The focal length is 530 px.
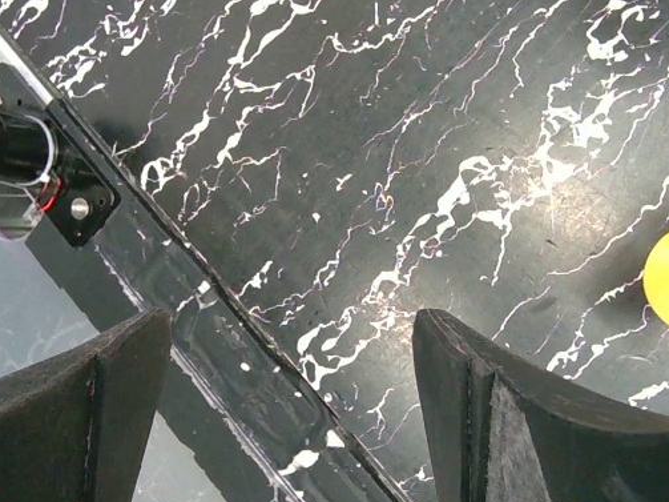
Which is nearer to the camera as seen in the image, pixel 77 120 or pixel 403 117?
pixel 403 117

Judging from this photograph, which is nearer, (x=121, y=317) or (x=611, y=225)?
(x=611, y=225)

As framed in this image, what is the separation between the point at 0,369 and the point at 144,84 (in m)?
0.325

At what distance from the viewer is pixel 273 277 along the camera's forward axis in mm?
422

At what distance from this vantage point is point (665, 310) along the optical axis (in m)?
0.333

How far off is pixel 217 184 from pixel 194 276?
0.266 feet

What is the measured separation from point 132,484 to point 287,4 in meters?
0.388

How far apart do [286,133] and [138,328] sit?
12.47 inches

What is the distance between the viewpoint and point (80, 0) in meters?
0.476

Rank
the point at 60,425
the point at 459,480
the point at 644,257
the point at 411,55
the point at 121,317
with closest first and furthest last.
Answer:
the point at 60,425, the point at 459,480, the point at 644,257, the point at 411,55, the point at 121,317

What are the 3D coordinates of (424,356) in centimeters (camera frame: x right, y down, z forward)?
(2.3, 2.7, 13.7)

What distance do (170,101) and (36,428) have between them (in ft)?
1.371

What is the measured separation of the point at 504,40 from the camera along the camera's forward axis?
36.6cm

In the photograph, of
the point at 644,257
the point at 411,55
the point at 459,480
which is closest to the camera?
the point at 459,480

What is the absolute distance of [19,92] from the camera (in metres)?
0.496

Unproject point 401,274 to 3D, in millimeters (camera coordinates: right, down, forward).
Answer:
(49, 18, 391)

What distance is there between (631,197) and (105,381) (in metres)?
0.347

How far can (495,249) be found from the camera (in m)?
0.370

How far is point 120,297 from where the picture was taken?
18.41 inches

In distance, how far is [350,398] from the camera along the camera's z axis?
1.326 feet

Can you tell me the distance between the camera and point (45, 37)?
1.607ft

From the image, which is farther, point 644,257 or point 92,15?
point 92,15

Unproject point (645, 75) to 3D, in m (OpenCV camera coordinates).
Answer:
(0.200, -0.113, 0.340)
